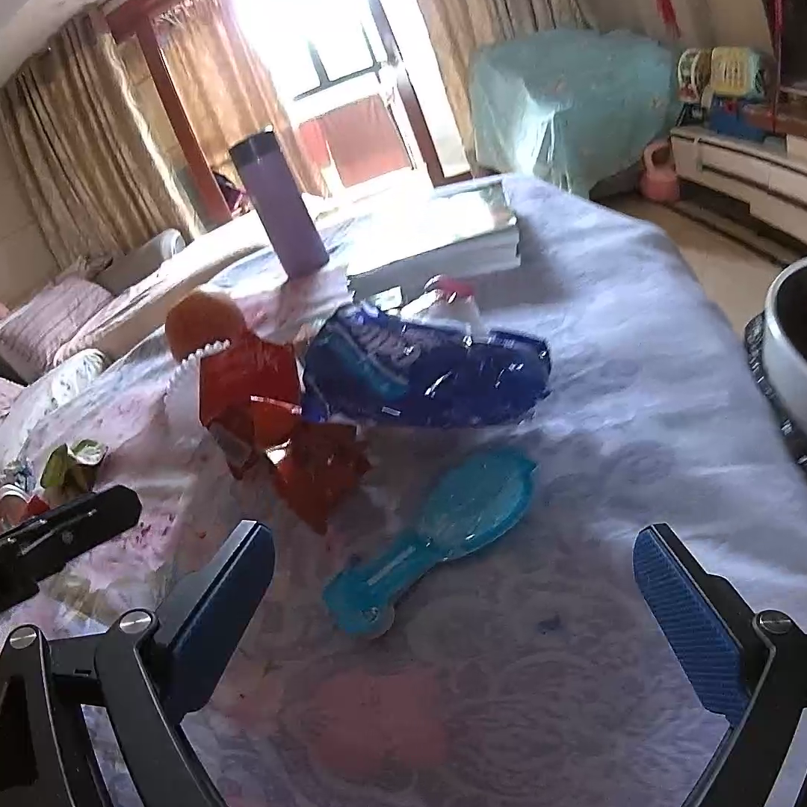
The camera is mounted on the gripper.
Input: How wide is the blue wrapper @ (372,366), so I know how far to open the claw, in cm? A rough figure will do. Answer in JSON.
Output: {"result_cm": 4}
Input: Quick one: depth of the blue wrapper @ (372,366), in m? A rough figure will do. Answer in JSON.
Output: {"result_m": 0.18}
